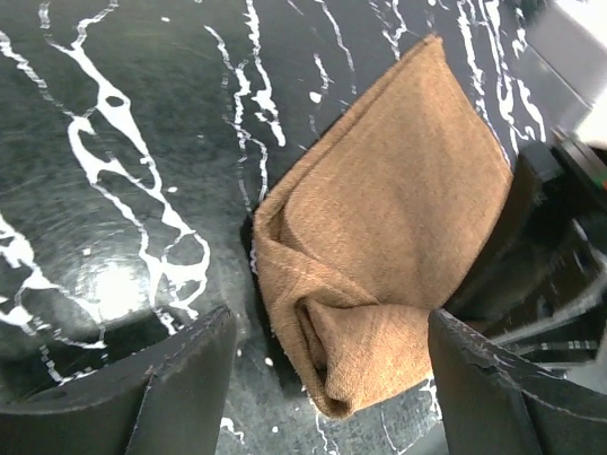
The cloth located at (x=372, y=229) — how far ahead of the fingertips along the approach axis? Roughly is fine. Estimated 3 inches.
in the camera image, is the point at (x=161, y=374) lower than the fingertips Yes.
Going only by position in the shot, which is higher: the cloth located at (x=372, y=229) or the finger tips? In the shot, the cloth located at (x=372, y=229) appears higher than the finger tips.
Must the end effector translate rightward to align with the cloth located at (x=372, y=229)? yes
